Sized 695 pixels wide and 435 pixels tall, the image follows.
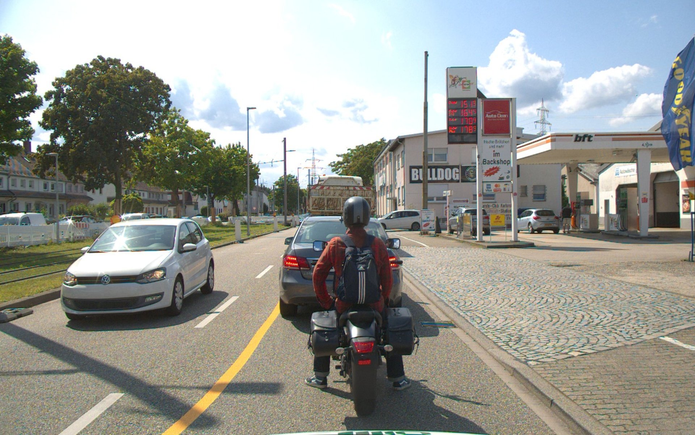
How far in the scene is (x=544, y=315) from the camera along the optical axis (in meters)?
8.19

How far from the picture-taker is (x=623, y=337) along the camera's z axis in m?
6.87

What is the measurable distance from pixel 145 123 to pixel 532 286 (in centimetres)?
3689

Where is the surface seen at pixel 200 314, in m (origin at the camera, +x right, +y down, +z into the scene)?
(-2.34, 1.47, 8.98)

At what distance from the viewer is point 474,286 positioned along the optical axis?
11892 mm

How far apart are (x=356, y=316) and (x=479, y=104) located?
22418 mm

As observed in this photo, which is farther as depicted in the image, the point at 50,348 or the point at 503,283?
the point at 503,283

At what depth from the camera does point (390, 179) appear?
63445 mm

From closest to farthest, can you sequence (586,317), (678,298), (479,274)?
(586,317) → (678,298) → (479,274)

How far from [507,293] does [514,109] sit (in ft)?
54.1

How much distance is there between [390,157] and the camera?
196 ft

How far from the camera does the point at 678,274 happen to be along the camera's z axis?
13.0 metres

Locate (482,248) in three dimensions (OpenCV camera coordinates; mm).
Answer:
(4918, 1269, 22285)

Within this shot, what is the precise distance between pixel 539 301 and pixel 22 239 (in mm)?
25988

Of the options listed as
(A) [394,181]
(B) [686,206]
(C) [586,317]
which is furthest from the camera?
(A) [394,181]

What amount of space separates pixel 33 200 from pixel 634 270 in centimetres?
6557

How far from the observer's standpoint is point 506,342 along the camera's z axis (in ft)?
23.0

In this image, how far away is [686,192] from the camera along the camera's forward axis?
124 feet

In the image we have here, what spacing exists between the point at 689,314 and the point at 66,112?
39.9 m

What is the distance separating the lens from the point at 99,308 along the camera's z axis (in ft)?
28.8

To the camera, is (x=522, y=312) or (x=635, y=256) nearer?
(x=522, y=312)

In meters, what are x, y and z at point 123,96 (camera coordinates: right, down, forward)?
(-15.14, -7.36, 38.55)

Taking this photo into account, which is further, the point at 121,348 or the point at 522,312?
the point at 522,312
